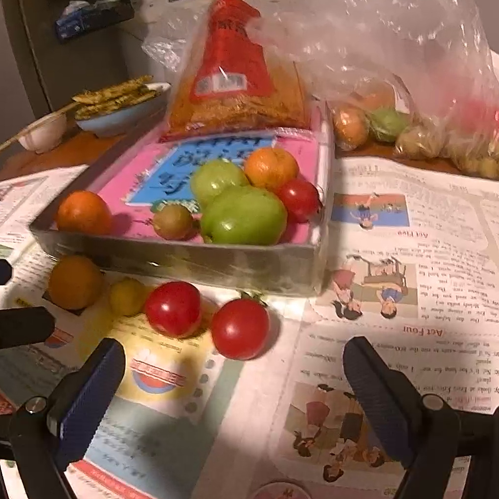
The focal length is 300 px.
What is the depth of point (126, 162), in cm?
32.1
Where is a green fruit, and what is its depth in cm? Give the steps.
Pixel: (245, 215)
Endpoints: (202, 214), (286, 216)
Size in the image = √((286 − 202)² + (216 − 214)²) = 84 px
Physical size ≈ 4.8 cm
Distance = focal length × physical size ÷ size in the image = 300 × 4.8 ÷ 84 = 17.1 cm
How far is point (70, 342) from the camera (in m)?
0.169
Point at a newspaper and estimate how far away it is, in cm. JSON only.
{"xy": [210, 453], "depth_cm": 11.6}
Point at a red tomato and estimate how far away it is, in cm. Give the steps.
Pixel: (172, 307)
Endpoints: (172, 281), (172, 337)
Size in the image = 337 − 281 = 56 px
Physical size ≈ 2.9 cm
Distance = focal length × physical size ÷ size in the image = 300 × 2.9 ÷ 56 = 15.5 cm
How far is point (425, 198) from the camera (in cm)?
21.7
